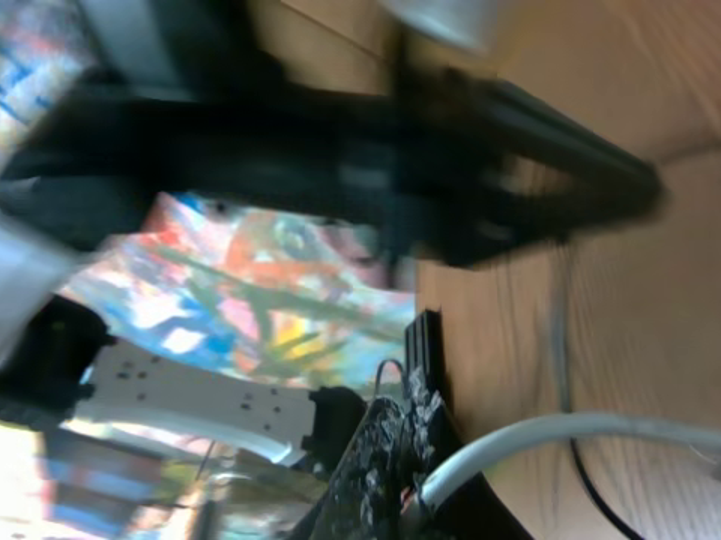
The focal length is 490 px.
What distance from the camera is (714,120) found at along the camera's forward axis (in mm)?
359

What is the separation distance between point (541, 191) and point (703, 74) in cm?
32.8

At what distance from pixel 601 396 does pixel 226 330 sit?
1145 millimetres

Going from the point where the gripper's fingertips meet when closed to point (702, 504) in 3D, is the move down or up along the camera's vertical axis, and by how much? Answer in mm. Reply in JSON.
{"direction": "down", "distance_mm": 108}

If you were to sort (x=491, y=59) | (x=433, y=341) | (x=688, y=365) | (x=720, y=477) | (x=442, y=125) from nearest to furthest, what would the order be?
(x=442, y=125) < (x=720, y=477) < (x=688, y=365) < (x=433, y=341) < (x=491, y=59)

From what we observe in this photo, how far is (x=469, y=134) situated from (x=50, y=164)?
169 mm

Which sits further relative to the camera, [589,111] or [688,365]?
[589,111]

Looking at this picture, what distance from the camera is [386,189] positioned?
176mm

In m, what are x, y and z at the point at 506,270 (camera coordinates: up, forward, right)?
(-0.001, 0.554, 0.170)

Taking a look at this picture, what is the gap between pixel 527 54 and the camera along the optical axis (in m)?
0.688

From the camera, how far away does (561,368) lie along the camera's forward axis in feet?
1.393

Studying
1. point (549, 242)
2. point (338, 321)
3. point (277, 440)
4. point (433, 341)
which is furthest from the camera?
point (338, 321)

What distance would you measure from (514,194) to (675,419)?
0.239 meters

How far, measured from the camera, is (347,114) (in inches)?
7.23

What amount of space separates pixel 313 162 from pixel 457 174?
0.183 ft

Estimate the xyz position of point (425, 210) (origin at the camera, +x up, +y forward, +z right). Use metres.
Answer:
(0.022, 0.177, 0.024)

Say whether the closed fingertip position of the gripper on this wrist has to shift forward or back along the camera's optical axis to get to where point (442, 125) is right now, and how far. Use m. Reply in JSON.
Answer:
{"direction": "forward", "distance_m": 0.068}

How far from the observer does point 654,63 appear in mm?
443

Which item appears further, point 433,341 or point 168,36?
point 433,341

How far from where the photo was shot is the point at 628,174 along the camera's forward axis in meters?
0.174

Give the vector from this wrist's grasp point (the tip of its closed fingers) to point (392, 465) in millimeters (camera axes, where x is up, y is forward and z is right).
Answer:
(6, -24, -2)

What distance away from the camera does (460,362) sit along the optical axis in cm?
58.1

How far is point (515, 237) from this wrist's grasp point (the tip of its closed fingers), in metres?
0.119

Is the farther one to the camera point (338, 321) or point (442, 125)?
point (338, 321)

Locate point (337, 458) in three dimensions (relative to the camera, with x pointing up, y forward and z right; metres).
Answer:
(-0.181, 0.470, -0.021)

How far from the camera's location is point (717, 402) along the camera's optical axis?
0.289 m

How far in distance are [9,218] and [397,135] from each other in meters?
0.179
